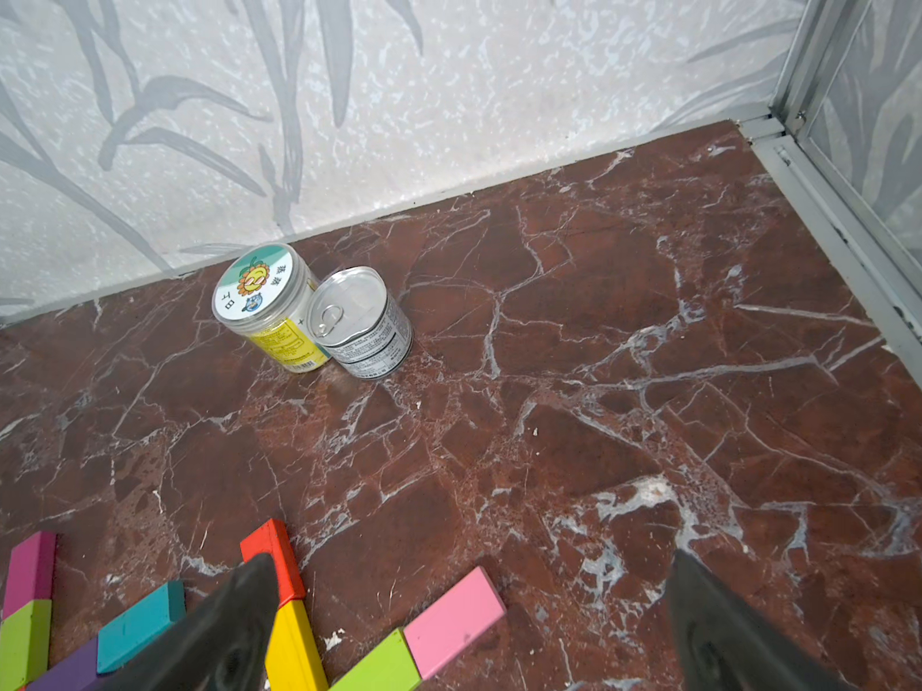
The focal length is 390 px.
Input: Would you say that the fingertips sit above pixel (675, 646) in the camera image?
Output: Yes
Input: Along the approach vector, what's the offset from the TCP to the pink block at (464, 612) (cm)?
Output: About 8.7 centimeters
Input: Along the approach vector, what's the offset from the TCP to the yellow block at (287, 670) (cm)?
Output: About 7.6 centimeters
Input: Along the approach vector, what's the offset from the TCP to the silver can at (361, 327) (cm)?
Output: About 22.3 centimeters
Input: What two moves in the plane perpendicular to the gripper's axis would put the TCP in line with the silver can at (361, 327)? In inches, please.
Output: Left by 3.5 inches, then down by 1.5 inches
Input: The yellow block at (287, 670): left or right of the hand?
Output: Left
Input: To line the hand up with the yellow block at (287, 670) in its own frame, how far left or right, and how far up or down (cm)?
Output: Left by 12.0 centimeters, then down by 20.2 centimeters
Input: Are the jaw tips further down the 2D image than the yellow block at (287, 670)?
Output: No
